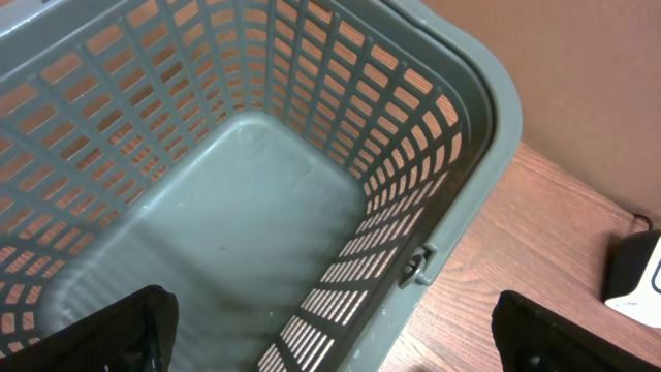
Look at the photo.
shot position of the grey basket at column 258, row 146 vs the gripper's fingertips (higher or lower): Higher
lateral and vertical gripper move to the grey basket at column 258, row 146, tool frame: Left: 101 mm; down: 82 mm
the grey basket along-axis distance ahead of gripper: 371 mm
